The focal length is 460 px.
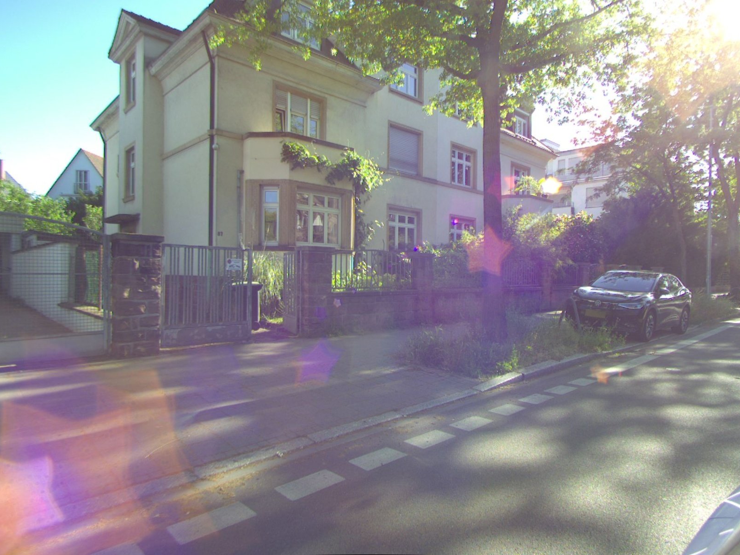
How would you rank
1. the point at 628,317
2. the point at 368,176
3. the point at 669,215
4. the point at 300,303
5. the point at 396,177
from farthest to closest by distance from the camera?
the point at 669,215
the point at 396,177
the point at 368,176
the point at 628,317
the point at 300,303

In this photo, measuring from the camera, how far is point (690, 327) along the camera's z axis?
1326cm

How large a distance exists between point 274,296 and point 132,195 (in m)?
8.08

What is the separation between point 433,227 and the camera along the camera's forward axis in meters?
19.7

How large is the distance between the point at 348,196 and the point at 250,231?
3430 millimetres

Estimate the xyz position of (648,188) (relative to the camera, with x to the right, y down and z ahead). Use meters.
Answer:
(17.28, -5.34, 28.49)

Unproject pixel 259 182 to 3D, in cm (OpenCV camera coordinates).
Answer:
(-322, -267, 1338)

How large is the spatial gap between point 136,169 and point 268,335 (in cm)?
1043

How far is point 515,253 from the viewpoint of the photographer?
48.5 feet

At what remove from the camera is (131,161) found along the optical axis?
1730 centimetres

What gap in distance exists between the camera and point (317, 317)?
937 cm

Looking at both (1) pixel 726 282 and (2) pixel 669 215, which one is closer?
(2) pixel 669 215

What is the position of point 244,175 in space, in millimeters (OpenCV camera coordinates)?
(-3727, -2899, 13577)

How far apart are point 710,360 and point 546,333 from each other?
2.82 meters

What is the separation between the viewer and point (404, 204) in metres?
18.5

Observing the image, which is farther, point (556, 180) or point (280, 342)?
point (556, 180)

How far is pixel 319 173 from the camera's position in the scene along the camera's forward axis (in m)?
14.0

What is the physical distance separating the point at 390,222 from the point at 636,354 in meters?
10.9

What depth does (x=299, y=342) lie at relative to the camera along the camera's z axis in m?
8.37

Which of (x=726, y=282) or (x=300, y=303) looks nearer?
(x=300, y=303)

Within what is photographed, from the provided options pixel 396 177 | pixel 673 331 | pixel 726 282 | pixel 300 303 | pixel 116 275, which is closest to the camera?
pixel 116 275

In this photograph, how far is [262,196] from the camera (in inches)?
647

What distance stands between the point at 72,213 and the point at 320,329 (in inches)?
1149
